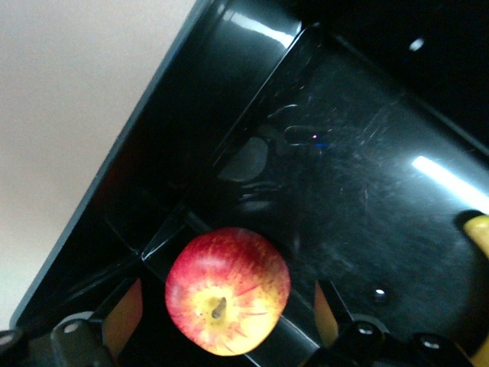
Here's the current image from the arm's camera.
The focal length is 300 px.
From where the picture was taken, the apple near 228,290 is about 6 in away.
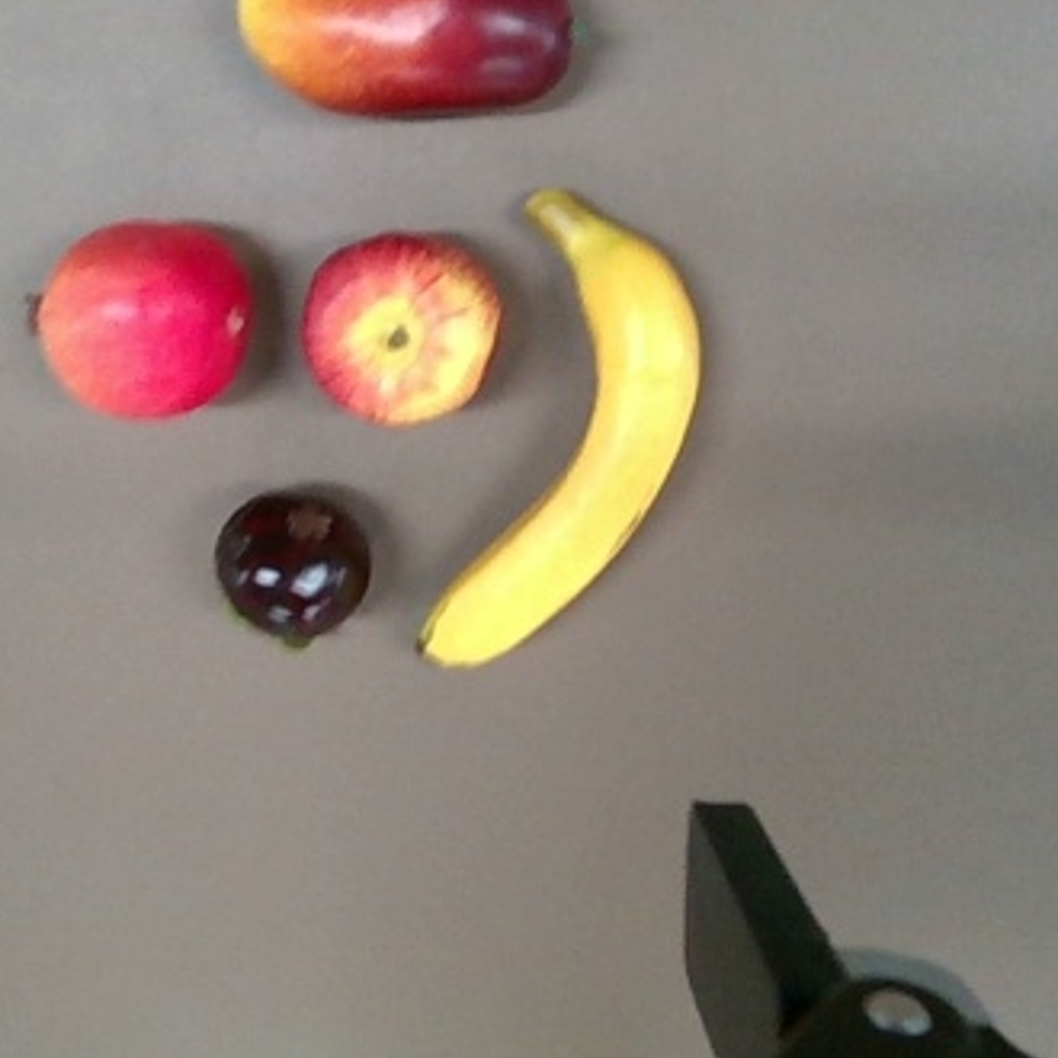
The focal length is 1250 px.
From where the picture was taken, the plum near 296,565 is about 19 in away.
